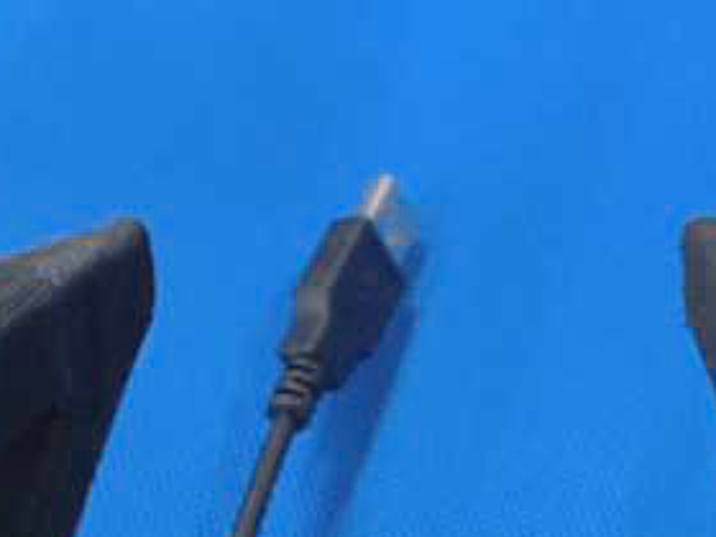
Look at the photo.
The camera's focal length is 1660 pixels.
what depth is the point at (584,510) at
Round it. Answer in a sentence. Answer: I'd say 25 cm.
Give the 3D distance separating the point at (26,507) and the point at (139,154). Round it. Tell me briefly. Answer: Close to 16 cm.
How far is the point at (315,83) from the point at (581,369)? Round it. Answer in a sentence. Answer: That's roughly 7 cm.
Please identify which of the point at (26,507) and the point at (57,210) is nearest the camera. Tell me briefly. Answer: Looks like the point at (26,507).
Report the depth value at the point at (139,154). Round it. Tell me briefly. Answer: Looks like 28 cm.
